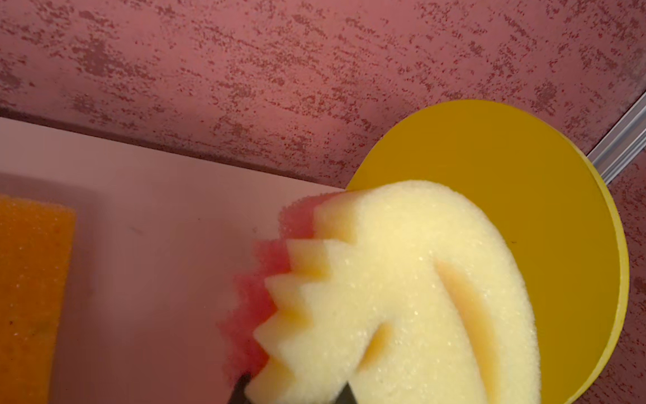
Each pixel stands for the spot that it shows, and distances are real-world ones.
how far between point [248, 162] and point [293, 302]
Answer in a sentence. Answer: The direct distance between point [248, 162] and point [293, 302] works out to 27.2 centimetres.
How far back from the lens is point [621, 269]? Tell me briefly. Answer: From the lens, point [621, 269] is about 19.3 centimetres away.
For point [248, 162] and point [578, 31], whose distance to the camera is larger? Answer in a sentence. Answer: Depth comparison of point [248, 162] and point [578, 31]: the farther is point [578, 31].
What is the depth separation between point [70, 233] and point [194, 34], the farther of the two? Answer in a sentence. Answer: The depth of point [194, 34] exceeds that of point [70, 233] by 11.1 centimetres.
Hey, which is nearer the camera, point [582, 101] or point [293, 302]? Answer in a sentence. Answer: The nearer to the camera, of point [582, 101] and point [293, 302], is point [293, 302].
If you measured straight from point [70, 233] to point [578, 31] with a ruler, what would you get? Tell me briefly. Answer: The straight-line distance between point [70, 233] and point [578, 31] is 47.6 centimetres.
How far would I have to move to get from point [621, 269] to point [194, 34] in a straight line? Tell me briefly. Answer: Point [621, 269] and point [194, 34] sit about 27.5 centimetres from each other.
